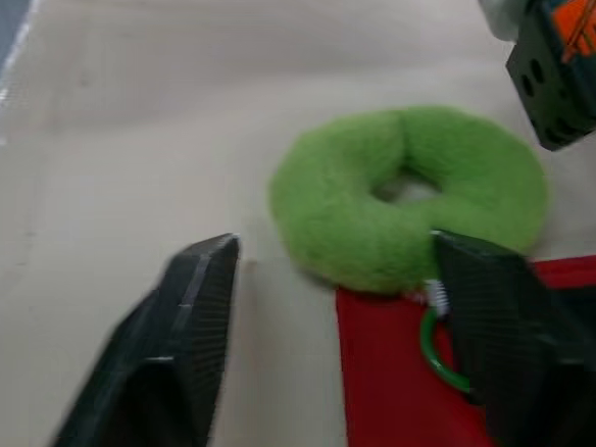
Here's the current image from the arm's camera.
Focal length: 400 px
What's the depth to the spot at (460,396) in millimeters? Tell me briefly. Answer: I'd estimate 88 mm.
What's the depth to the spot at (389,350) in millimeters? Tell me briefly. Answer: I'd estimate 96 mm.
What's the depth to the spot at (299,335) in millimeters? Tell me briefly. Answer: I'd estimate 97 mm.
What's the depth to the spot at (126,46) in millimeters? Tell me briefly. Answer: I'd estimate 156 mm.
